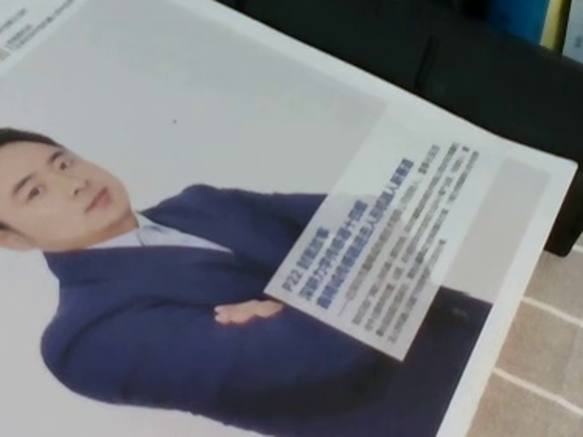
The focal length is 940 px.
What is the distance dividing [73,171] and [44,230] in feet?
0.091

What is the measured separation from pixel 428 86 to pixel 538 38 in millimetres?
52

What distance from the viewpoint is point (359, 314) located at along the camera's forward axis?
0.309 metres

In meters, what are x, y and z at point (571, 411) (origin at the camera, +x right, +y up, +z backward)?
(0.103, -0.071, -0.350)

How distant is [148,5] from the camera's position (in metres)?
0.387

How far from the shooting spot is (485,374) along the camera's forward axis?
0.303m

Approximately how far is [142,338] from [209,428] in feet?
0.118

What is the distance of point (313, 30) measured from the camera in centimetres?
37.9

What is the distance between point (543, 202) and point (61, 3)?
8.05 inches

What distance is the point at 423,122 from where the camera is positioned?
370mm

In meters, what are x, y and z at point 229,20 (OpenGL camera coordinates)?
(-0.026, 0.081, -0.388)

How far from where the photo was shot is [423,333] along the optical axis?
308mm

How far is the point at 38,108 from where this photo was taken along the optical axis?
0.344 meters

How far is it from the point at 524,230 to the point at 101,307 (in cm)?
15.3

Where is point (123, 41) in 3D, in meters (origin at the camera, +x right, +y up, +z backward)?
(-0.066, 0.070, -0.372)

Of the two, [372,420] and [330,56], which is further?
[330,56]

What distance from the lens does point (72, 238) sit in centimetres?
31.0

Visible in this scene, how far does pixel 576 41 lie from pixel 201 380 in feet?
0.725

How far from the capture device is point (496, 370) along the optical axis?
355mm
